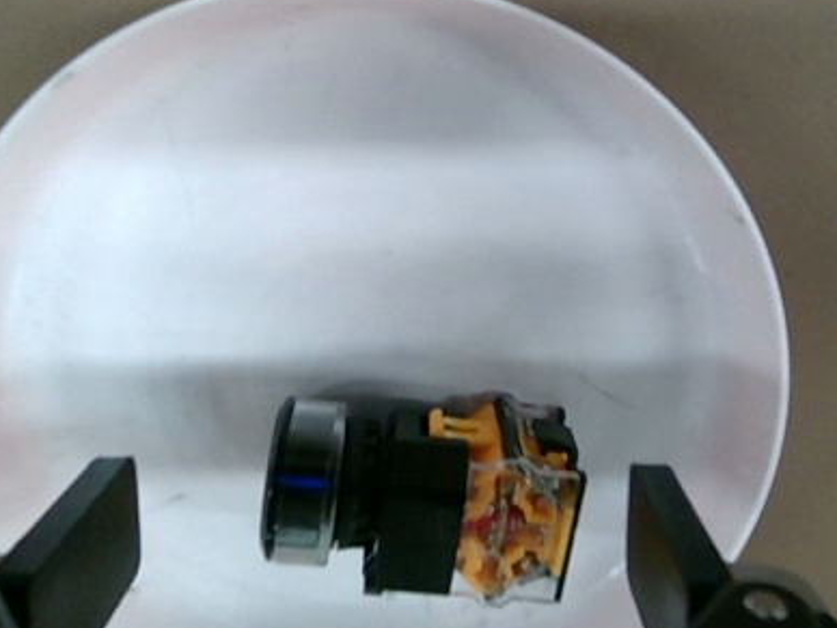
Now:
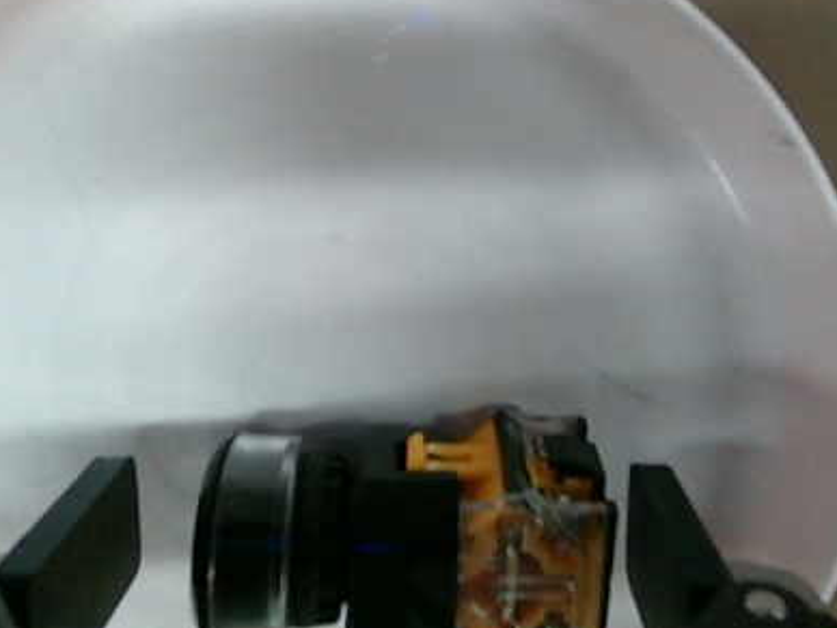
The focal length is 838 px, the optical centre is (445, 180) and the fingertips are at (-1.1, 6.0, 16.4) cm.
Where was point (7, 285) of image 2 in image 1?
[119, 263]
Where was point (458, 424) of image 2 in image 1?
[466, 404]
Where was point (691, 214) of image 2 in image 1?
[661, 259]
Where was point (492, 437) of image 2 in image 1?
[493, 416]
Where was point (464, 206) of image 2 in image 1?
[489, 234]
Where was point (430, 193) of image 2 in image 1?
[464, 222]
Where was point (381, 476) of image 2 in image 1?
[409, 438]
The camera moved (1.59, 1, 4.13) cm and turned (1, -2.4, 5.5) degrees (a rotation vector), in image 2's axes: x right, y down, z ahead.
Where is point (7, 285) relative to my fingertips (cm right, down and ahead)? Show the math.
Match in image 1: (119, 263)
Lens distortion: small
Corrected for the turn = (119, 263) rotated by (-1, 2.4, -5.5) degrees = (168, 305)
Disparity in x = 168 − 7 = 161 px
Pixels from centre = 168 − 445 = -277 px
Depth = (focal length × move right − pixels from centre × move ahead) / disparity = (838 × 1.59 − (-277) × 4.13) / 161 = (1332.42 − (-1144.01)) / 161 = 2476.43 / 161 = 15.4 cm
Right of the camera = (x − centre x) × depth / focal length = (7 − 445) × 15.4 / 838 = -8.0 cm
Down from the camera = (y − centre y) × depth / focal length = (285 − 180) × 15.4 / 838 = 1.9 cm
From the fingertips = (right, down, depth) − fingertips = (-8.0, 1.9, 15.4) − (-1.1, 6.0, 16.4) = (-6.9, -4.1, -1.0) cm
Would the fingertips close on that exact spot? no
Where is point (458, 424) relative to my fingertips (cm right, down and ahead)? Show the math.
Match in image 1: (466, 404)
Lens distortion: small
Corrected for the turn = (466, 404) rotated by (-1, 2.4, -5.5) degrees = (524, 416)
Disparity in x = 524 − 458 = 66 px
Pixels from centre = 524 − 445 = 79 px
Depth = (focal length × move right − pixels from centre × move ahead) / disparity = (838 × 1.59 − 79 × 4.13) / 66 = (1332.42 − 326.27) / 66 = 1006.15 / 66 = 15.2 cm
Right of the camera = (x − centre x) × depth / focal length = (458 − 445) × 15.2 / 838 = 0.2 cm
Down from the camera = (y − centre y) × depth / focal length = (424 − 180) × 15.2 / 838 = 4.4 cm
From the fingertips = (right, down, depth) − fingertips = (0.2, 4.4, 15.2) − (-1.1, 6.0, 16.4) = (1.3, -1.6, -1.2) cm
Would the fingertips close on that exact spot? maybe
